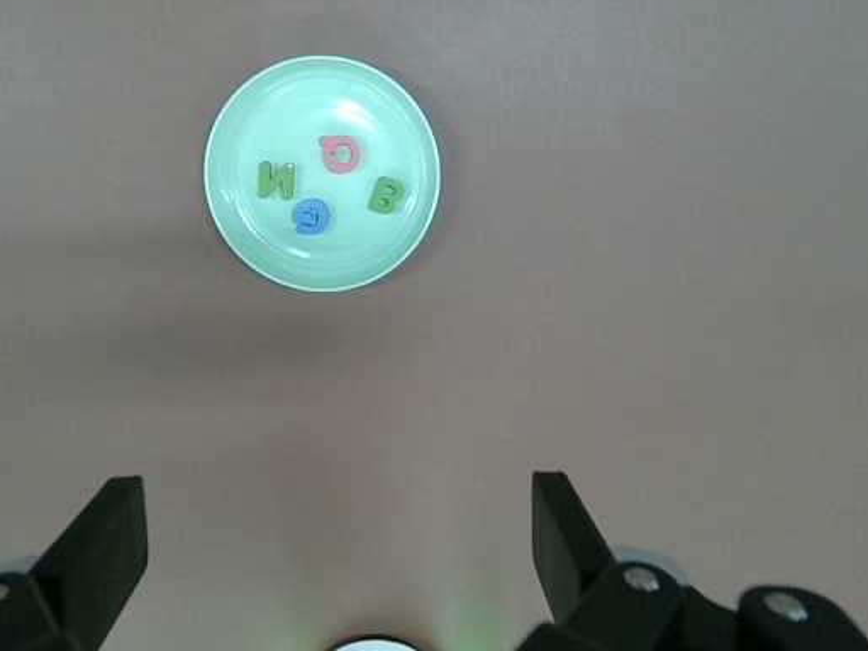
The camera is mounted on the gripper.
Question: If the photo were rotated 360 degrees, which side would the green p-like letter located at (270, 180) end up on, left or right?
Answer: Left

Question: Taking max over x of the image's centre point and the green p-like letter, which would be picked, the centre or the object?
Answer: The centre

